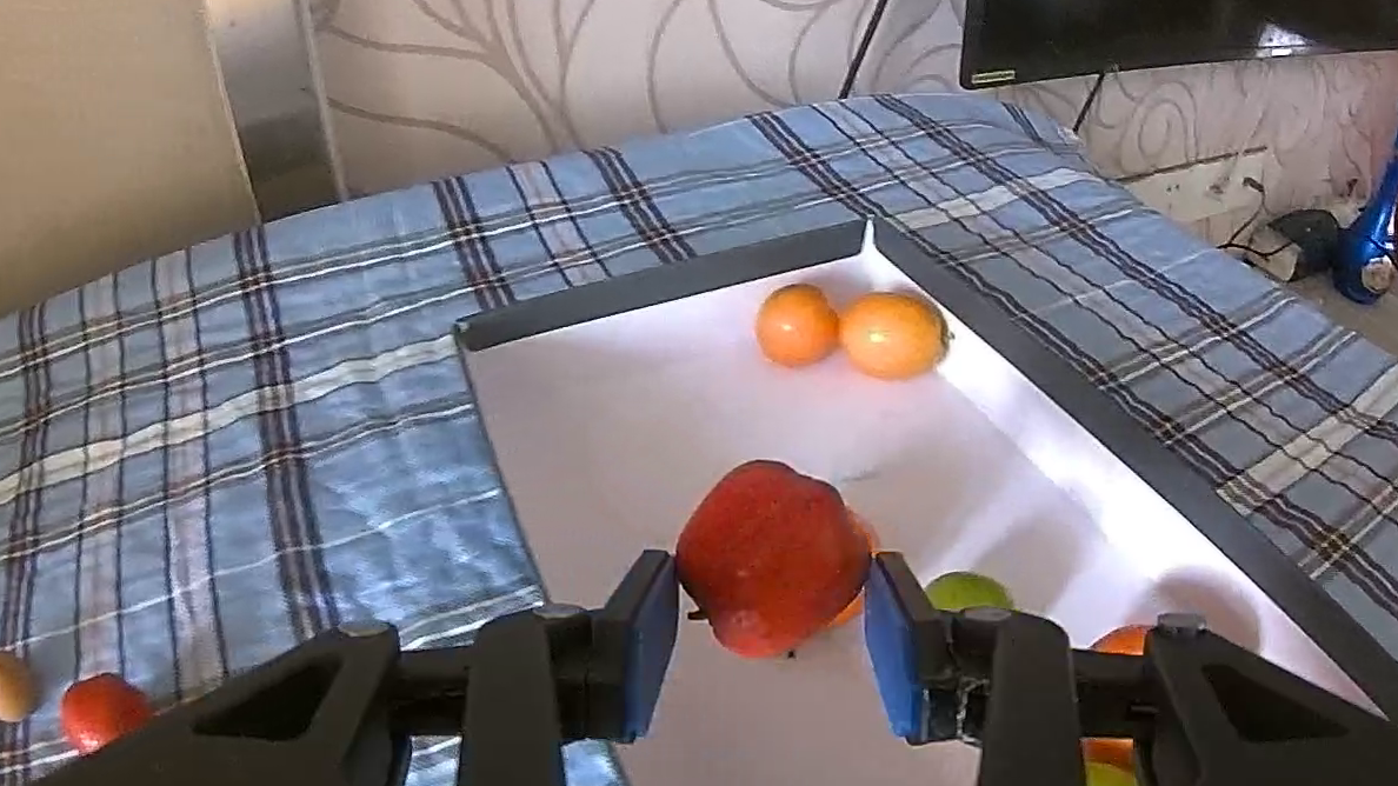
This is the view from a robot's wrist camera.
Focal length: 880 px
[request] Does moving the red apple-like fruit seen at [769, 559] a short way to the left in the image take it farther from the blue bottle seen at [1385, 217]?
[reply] yes
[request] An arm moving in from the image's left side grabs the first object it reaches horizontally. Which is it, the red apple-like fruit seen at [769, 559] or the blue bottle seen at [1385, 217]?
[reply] the red apple-like fruit
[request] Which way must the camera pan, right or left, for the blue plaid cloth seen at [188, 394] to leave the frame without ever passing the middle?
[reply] right
